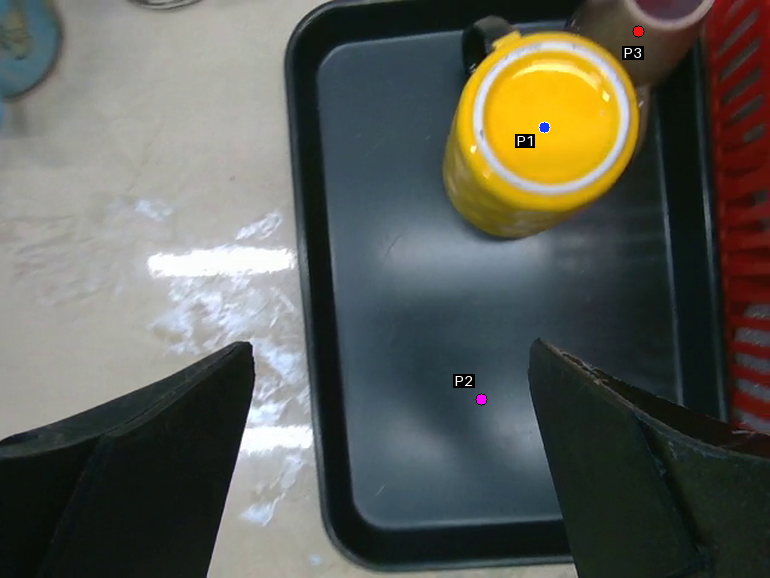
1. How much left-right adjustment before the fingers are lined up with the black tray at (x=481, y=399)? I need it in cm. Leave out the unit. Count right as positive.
5.6
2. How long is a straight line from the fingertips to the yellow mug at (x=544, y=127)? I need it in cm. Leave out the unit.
13.1
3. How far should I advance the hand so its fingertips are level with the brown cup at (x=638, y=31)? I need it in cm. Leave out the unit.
14.5
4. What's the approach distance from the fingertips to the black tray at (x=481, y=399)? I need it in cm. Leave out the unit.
5.9
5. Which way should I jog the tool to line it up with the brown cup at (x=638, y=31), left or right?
right
